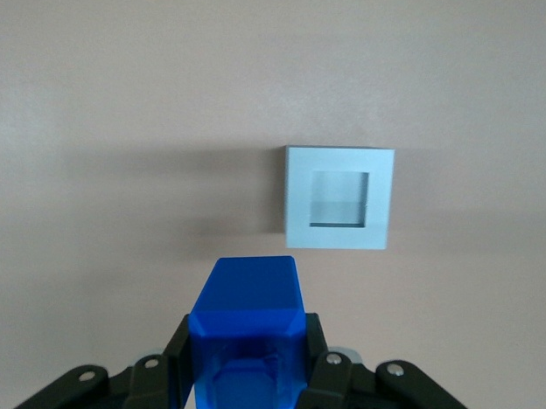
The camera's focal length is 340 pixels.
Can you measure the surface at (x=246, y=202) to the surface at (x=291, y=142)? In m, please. 0.082 metres
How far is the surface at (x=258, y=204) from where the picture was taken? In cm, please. 37.6 centimetres
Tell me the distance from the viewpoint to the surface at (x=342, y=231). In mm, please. 302 millimetres
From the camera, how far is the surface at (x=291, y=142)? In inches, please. 14.3 inches
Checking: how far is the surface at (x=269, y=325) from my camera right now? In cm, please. 12.7 centimetres
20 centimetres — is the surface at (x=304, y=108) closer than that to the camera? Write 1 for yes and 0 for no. 0
